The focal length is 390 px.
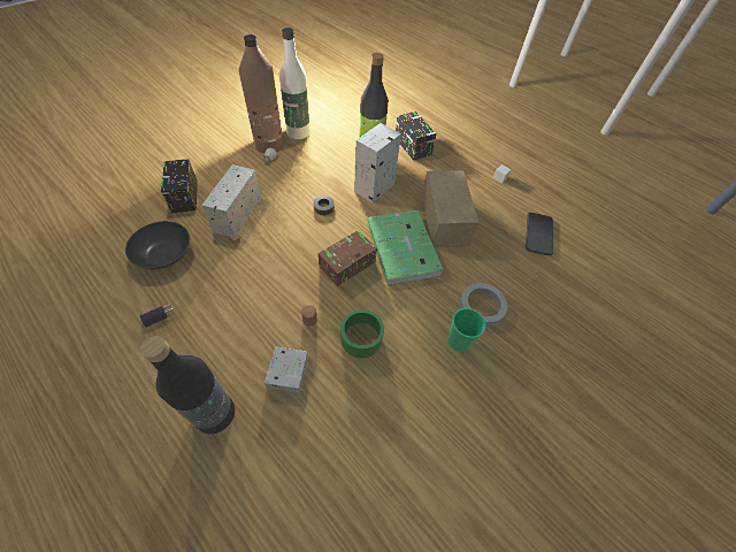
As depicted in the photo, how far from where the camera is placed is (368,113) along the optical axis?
3.466 feet

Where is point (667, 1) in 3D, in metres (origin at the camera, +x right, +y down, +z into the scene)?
(1.563, -1.431, 2.056)

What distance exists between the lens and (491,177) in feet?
3.89

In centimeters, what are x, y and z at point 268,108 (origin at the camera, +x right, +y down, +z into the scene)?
(-27.3, -45.9, 108.0)

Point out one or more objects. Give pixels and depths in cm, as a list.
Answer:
- cup [466,326]: 85.3 cm
- bottle [260,97]: 104.6 cm

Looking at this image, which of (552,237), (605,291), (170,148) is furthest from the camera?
(170,148)

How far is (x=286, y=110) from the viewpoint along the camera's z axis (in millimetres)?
1170

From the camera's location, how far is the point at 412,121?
1.19 metres

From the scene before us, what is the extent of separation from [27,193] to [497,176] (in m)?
1.30

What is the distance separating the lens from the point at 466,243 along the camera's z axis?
39.82 inches

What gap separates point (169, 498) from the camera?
2.197 ft

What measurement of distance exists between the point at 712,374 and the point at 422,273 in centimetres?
66.1

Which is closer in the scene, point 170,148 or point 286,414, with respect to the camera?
point 286,414

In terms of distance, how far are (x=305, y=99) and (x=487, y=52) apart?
36.55 inches

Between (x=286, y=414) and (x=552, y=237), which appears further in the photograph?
(x=552, y=237)

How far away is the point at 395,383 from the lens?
806 mm

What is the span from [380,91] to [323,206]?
331 mm

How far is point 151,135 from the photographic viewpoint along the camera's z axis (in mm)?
1215
